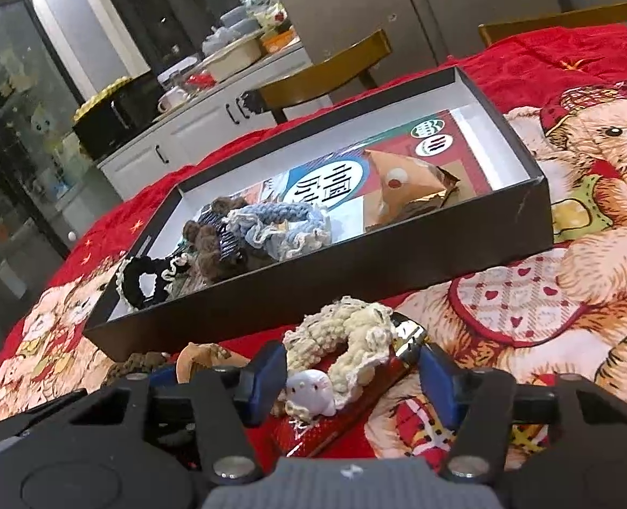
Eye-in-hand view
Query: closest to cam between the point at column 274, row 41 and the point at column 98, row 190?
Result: the point at column 274, row 41
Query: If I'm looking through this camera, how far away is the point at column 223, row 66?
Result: 1.72 m
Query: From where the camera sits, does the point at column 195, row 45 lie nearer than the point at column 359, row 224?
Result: no
